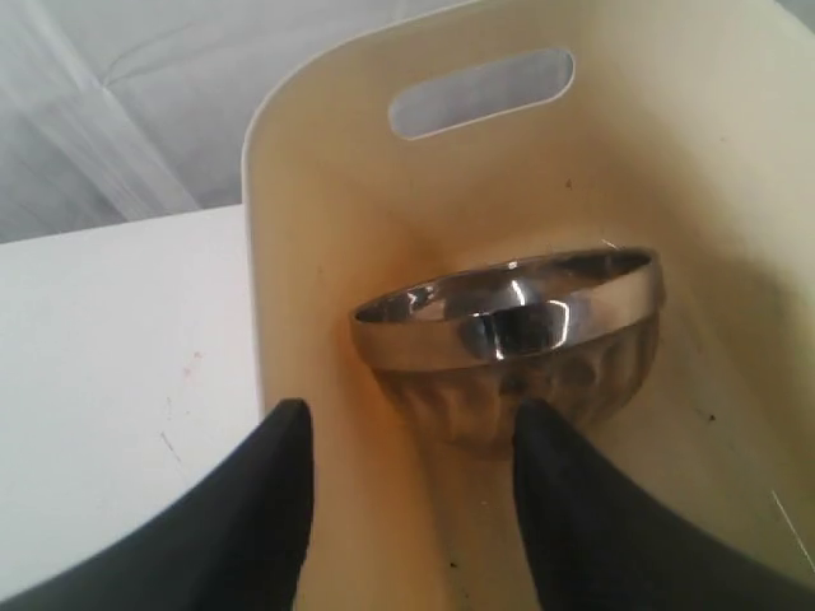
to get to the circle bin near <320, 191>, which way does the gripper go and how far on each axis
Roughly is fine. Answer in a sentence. I'd say 36 millimetres to the left, 15 millimetres up and 151 millimetres forward.
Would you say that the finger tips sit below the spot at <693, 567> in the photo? No.
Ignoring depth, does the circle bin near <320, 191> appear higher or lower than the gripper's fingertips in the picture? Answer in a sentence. The circle bin near <320, 191> is higher in the picture.
